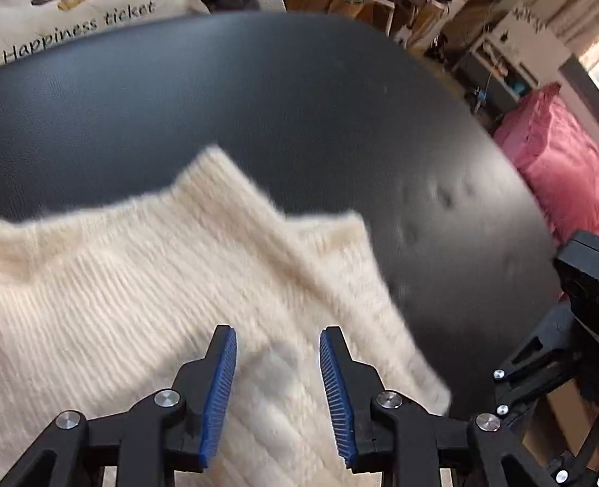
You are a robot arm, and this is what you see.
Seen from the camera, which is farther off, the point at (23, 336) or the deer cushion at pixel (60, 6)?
the deer cushion at pixel (60, 6)

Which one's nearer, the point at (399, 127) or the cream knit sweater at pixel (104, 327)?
the cream knit sweater at pixel (104, 327)

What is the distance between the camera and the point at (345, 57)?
35 centimeters

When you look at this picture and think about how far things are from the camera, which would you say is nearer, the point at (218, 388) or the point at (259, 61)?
the point at (218, 388)

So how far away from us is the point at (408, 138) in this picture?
32 centimeters

